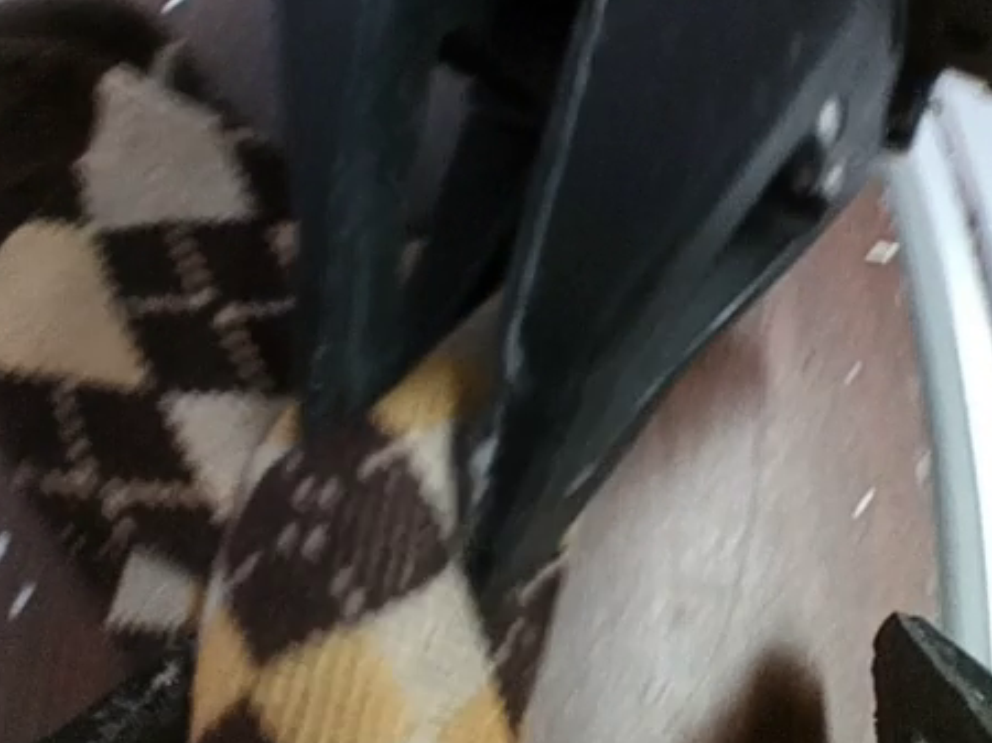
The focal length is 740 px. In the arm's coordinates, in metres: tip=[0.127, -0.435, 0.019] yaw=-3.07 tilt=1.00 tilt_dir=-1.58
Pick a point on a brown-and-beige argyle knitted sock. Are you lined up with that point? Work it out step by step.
Brown-and-beige argyle knitted sock: pixel (80, 234)
Spot straight below the gripper: (551, 672)
Gap right in the image ≈ -0.094 m
Gap up in the image ≈ 0.069 m
Image right, in the arm's axes = (cos(yaw), sin(yaw)) = (cos(-3.07), sin(-3.07)) = (-0.997, -0.072)
Image up, in the arm's axes = (-sin(yaw), cos(yaw)) = (0.072, -0.997)
Move = gap right * image right + gap up * image up = -0.094 * (-0.997, -0.072) + 0.069 * (0.072, -0.997) = (0.099, -0.062) m
New position = tip + move = (0.127, -0.435) + (0.099, -0.062) = (0.226, -0.497) m
Distance to move = sqrt(0.099^2 + (-0.062)^2) = 0.117 m
Lined up (within 0.02 m)? 0.117 >= 0.02, so no
